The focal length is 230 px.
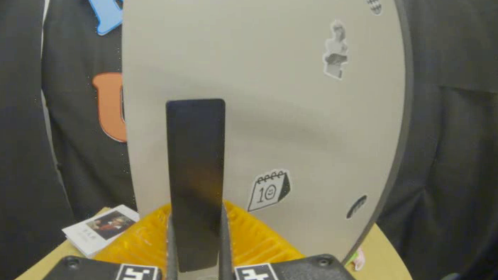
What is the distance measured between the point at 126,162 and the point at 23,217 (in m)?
0.625

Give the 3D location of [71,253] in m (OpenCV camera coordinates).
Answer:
(-0.521, 0.445, 0.491)

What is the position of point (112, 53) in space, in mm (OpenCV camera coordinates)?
(-535, -407, 760)

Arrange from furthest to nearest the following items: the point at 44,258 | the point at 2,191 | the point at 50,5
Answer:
the point at 50,5 → the point at 2,191 → the point at 44,258

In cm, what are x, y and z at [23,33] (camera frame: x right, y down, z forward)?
(-94.6, -53.1, 53.6)

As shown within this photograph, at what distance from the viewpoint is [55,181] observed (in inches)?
31.81

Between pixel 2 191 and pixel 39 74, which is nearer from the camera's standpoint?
pixel 2 191

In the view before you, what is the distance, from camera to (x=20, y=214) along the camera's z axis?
59.7cm

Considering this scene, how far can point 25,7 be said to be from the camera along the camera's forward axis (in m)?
0.486

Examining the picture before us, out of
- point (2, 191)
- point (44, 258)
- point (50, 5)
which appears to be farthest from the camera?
point (50, 5)

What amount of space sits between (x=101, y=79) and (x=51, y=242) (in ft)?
3.249

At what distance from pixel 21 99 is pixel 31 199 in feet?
1.756

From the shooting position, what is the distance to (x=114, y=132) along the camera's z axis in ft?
2.718

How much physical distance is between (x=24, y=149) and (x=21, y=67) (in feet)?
1.384

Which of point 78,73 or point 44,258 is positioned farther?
point 78,73

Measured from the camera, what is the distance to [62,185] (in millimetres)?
849

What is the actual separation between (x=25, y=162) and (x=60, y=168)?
205 mm

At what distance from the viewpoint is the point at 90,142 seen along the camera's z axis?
82.9cm

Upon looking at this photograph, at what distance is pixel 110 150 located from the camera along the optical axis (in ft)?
2.764

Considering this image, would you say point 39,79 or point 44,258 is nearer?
point 44,258

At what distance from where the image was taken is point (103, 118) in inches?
32.00

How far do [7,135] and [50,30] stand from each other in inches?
24.68

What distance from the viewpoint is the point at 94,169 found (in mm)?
857
